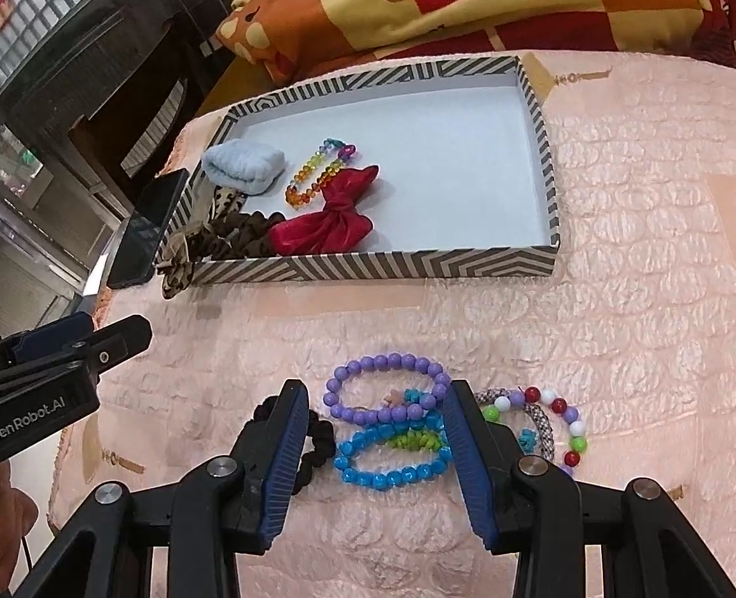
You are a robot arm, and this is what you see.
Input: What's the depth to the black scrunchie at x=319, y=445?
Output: The black scrunchie at x=319, y=445 sits about 23 cm away.
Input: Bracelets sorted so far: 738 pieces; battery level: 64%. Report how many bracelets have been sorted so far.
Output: So far, 738 bracelets have been sorted.
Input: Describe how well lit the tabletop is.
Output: The tabletop is brightly and fairly evenly lit.
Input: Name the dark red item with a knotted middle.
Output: A hair bow
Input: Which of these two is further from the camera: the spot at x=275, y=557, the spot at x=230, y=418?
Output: The spot at x=230, y=418 sits farther back.
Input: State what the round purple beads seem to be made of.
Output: Plastic
